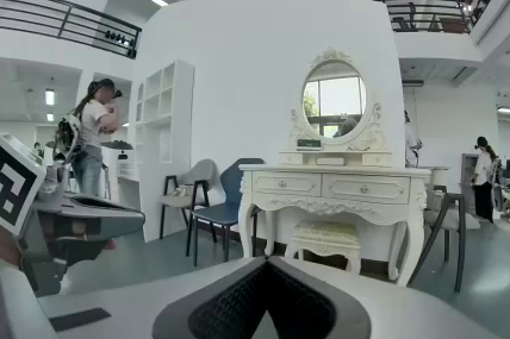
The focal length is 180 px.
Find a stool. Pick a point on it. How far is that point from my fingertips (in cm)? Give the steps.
Where the fingertips would meet: at (260, 252), depth ≈ 10.7 cm
Stool: at (317, 237), depth ≈ 83.7 cm
Forward = object depth - fingertip depth = 83.7 - 10.7 = 73.0 cm
Right of the fingertips ≈ 23.3 cm
Down from the fingertips ≈ 29.0 cm
Distance = sqrt(forward^2 + right^2 + down^2) = sqrt(73.0^2 + 23.3^2 + 29.0^2) = 81.9 cm
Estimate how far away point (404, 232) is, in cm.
91.4
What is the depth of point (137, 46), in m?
2.585
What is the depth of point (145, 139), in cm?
194.8
